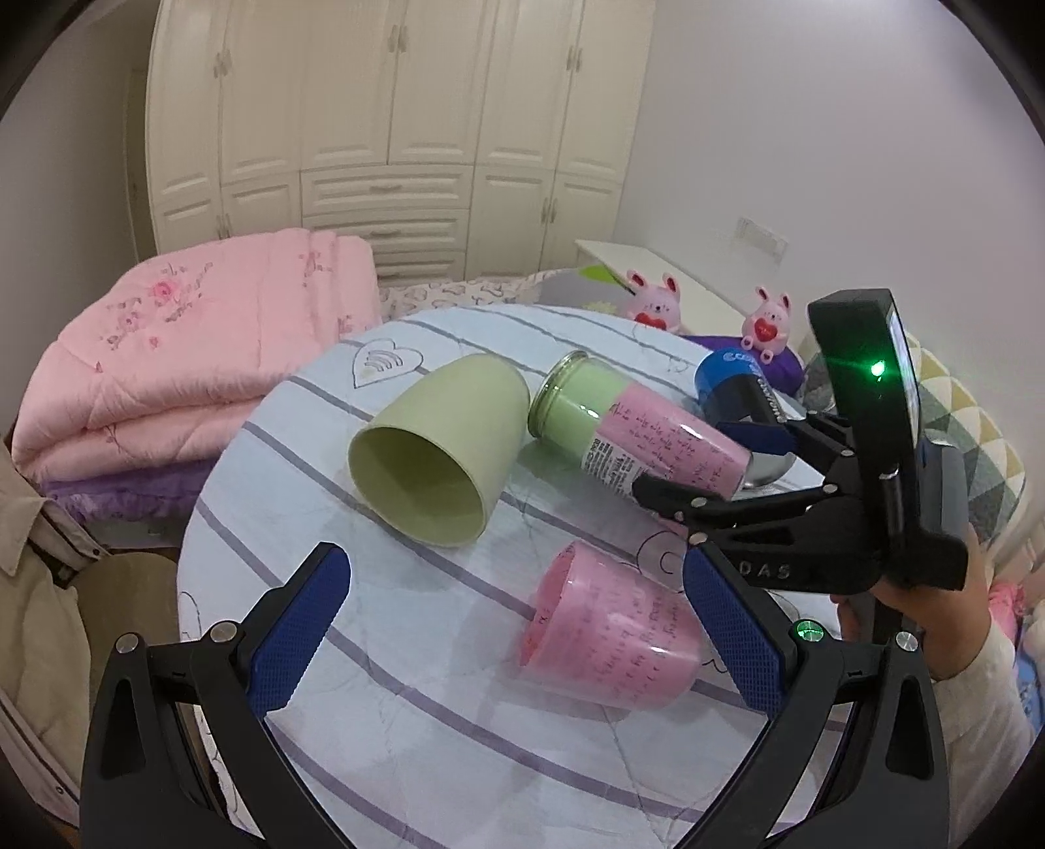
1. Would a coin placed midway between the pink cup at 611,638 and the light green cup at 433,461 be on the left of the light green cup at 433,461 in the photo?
no
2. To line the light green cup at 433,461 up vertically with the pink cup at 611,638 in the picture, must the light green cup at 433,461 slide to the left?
no
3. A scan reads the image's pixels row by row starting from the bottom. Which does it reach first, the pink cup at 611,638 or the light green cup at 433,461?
the pink cup
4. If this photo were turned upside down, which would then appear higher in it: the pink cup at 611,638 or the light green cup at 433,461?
the pink cup
